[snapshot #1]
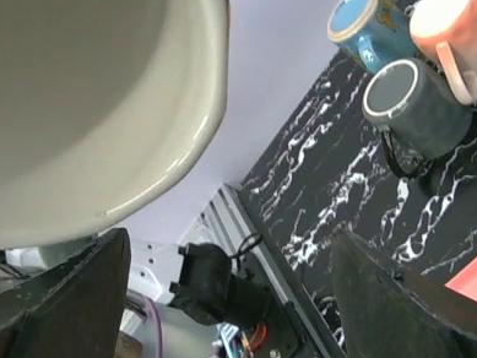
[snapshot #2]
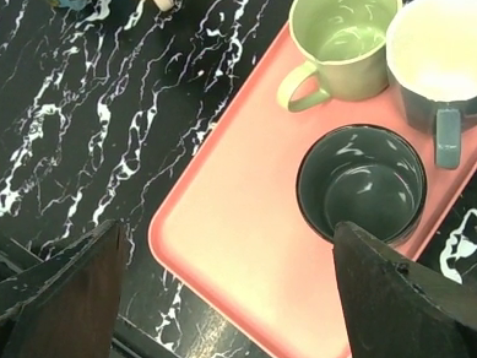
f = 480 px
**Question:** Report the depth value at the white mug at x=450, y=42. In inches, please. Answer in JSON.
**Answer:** {"value_in": 12.8}

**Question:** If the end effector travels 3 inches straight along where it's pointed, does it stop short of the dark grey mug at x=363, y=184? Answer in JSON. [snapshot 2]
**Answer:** {"value": true}

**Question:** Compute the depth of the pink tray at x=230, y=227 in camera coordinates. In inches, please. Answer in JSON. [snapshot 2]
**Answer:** {"value_in": 17.8}

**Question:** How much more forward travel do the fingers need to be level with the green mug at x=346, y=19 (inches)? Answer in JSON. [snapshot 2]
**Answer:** {"value_in": 11.6}

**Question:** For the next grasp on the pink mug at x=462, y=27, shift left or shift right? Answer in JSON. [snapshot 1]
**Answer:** {"value": "right"}

